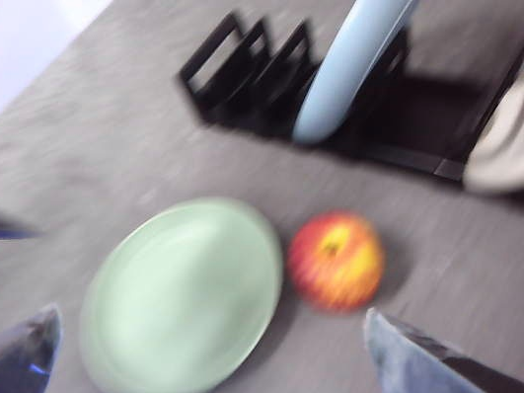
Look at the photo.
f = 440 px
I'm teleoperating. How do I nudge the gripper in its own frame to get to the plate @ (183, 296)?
Left: 32 millimetres, down: 146 millimetres and forward: 278 millimetres
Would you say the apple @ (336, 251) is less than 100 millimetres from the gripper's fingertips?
No
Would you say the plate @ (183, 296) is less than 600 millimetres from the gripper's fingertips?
Yes
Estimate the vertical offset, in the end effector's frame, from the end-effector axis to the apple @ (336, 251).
Down: 62 millimetres
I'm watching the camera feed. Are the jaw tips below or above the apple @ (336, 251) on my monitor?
Below
